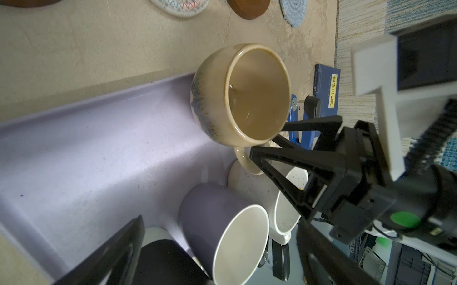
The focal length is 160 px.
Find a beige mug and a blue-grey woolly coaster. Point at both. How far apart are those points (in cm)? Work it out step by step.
Beige mug: at (227, 117), depth ≈ 12.7 cm
Blue-grey woolly coaster: at (291, 11), depth ≈ 30.5 cm
Gap in the image plane ≈ 24.8 cm
Depth gap = 30.5 - 12.7 = 17.8 cm
Distance = √(gap in the image plane² + depth gap²) = √(24.8² + 17.8²) = 30.5 cm
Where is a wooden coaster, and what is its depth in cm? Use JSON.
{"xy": [248, 9], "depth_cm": 22.9}
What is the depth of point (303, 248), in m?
0.091
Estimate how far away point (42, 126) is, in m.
0.125
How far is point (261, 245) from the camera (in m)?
0.196
